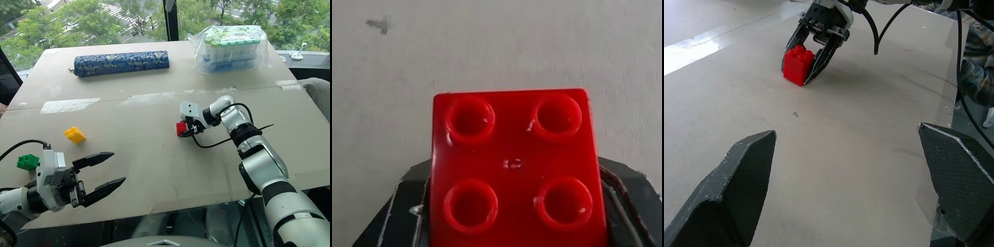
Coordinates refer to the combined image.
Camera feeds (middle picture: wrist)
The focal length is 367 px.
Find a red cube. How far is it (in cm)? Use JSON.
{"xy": [513, 171], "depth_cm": 7.0}
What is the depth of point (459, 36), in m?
0.121
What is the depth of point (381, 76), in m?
0.115
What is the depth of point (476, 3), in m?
0.126
